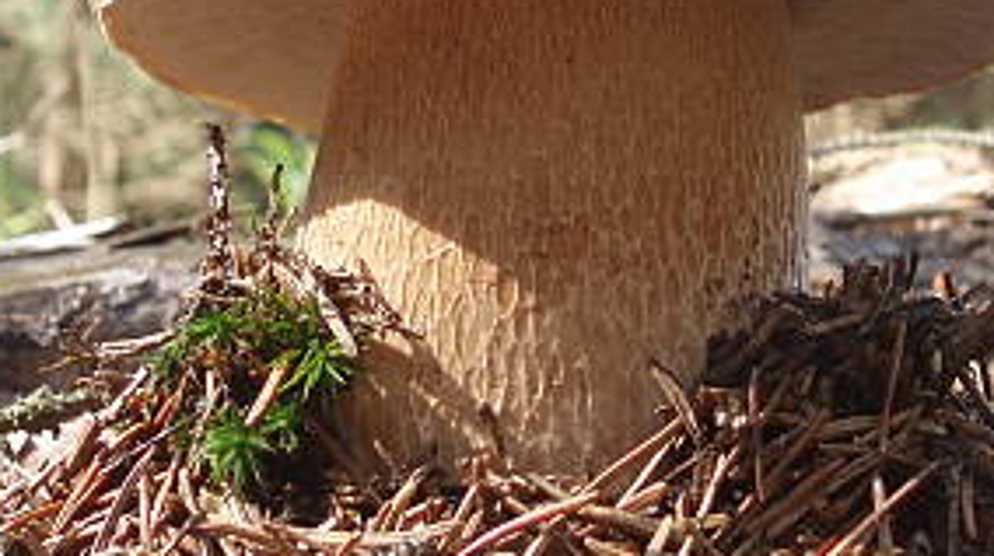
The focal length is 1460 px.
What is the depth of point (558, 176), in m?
0.202
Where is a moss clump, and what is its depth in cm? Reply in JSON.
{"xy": [250, 379], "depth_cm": 20.5}
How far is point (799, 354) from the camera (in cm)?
20.3
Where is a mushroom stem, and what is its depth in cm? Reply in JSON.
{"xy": [554, 155], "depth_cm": 20.2}
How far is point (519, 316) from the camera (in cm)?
20.0
